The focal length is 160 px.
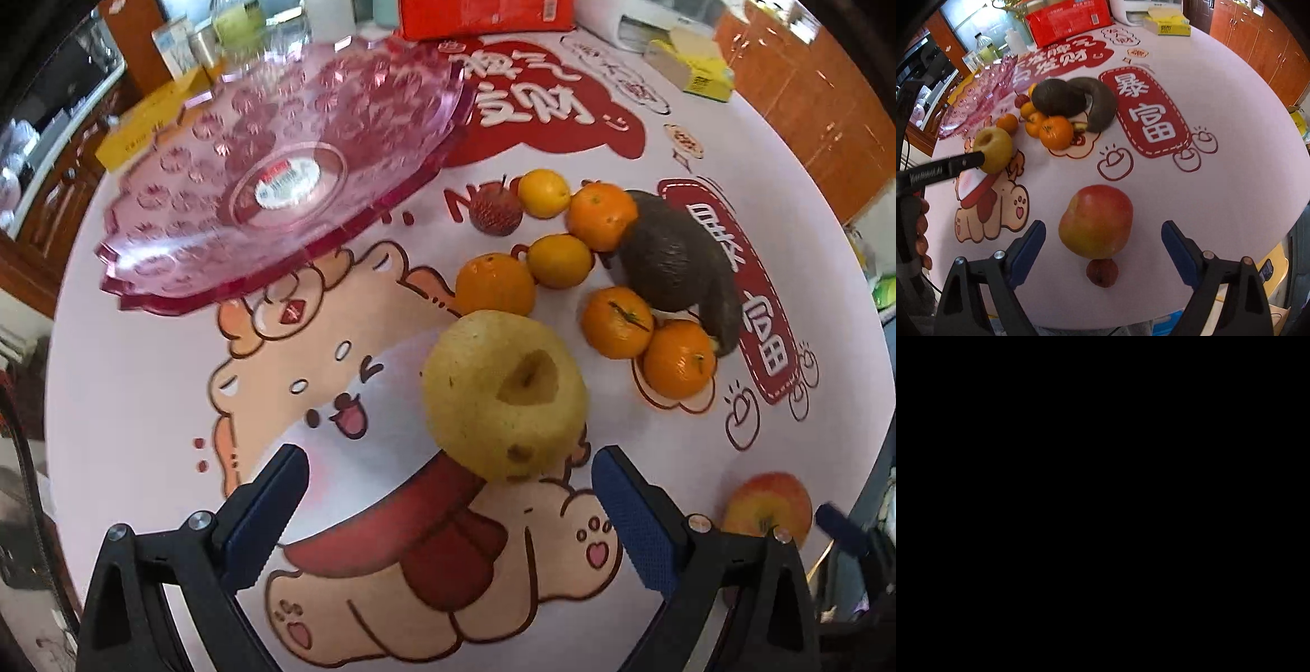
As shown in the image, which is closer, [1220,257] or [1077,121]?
[1220,257]

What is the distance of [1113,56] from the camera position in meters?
0.279

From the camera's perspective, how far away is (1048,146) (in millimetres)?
189

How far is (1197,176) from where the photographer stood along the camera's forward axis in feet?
0.553

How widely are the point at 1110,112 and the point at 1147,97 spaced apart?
7.7cm

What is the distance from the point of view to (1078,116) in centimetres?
22.4

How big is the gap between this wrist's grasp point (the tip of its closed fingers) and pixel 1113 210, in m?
0.018

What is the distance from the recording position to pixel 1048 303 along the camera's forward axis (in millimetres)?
141

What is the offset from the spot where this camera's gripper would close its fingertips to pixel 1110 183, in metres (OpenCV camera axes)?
(0.007, -0.030, 0.053)

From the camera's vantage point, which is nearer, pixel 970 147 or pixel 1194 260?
pixel 1194 260

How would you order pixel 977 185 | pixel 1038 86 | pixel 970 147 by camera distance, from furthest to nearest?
pixel 970 147
pixel 977 185
pixel 1038 86

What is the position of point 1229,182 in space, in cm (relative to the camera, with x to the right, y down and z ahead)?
(16.4, 0.6, 15.8)

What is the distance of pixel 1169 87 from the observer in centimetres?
22.4

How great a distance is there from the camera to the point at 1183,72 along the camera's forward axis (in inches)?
9.33

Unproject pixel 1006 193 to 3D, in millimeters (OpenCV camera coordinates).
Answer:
(-141, 22, 199)

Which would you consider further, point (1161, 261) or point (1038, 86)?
point (1038, 86)

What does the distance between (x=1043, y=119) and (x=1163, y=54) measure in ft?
1.026

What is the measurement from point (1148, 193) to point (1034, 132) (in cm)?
16.9

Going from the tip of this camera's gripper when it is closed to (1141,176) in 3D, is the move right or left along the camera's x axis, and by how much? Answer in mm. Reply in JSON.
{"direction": "right", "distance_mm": 43}

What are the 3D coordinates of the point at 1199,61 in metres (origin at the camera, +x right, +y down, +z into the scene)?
(0.228, -0.277, 0.248)

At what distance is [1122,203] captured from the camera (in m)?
0.124

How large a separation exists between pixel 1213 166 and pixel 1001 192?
0.296 meters

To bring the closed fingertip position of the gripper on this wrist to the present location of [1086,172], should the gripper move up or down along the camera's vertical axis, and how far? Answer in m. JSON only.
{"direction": "up", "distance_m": 0.043}

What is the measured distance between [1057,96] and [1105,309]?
0.868 feet

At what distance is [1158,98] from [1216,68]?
23.1cm

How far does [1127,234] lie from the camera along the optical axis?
0.123 metres

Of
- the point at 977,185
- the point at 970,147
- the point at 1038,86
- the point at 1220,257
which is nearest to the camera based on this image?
the point at 1220,257
